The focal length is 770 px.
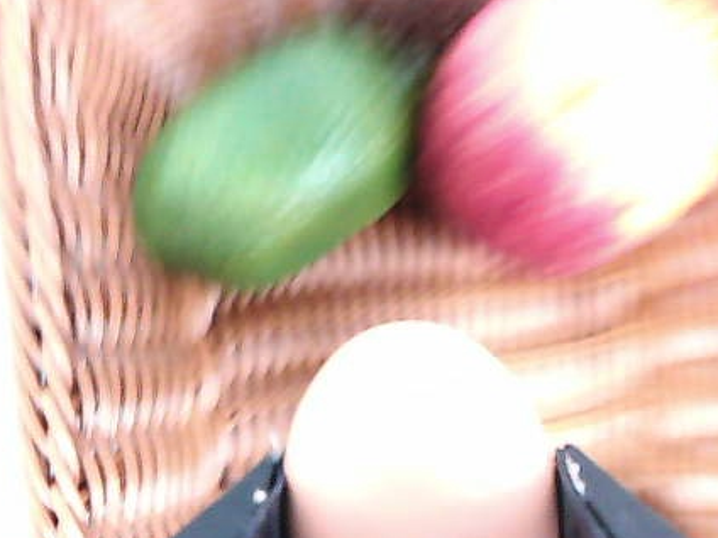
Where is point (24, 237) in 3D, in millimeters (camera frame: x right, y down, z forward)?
(-77, -7, 189)

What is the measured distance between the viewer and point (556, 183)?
0.17 meters

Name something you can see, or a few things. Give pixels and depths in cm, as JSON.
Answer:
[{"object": "basket", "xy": [87, 442], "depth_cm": 18.7}, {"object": "green fruit", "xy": [276, 173], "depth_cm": 18.9}, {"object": "egg", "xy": [419, 498], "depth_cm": 10.5}]

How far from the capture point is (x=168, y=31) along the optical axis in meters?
0.23

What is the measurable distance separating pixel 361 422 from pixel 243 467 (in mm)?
132

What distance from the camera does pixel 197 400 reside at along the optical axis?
22.7 cm

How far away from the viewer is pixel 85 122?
21.1 centimetres

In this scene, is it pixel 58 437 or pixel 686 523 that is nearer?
pixel 58 437

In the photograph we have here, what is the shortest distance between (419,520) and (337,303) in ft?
0.45

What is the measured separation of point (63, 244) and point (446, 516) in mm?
127

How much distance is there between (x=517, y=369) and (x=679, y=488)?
0.06 metres

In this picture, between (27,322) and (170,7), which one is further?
(170,7)

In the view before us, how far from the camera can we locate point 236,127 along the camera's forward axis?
0.19 metres

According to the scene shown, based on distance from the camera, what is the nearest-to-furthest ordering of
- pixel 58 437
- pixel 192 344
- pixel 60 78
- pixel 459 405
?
pixel 459 405 → pixel 58 437 → pixel 60 78 → pixel 192 344

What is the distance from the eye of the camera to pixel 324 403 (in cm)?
11.6

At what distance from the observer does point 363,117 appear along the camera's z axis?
195 millimetres

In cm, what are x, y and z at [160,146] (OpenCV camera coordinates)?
(-4.8, -3.0, 19.5)

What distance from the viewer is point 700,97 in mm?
180
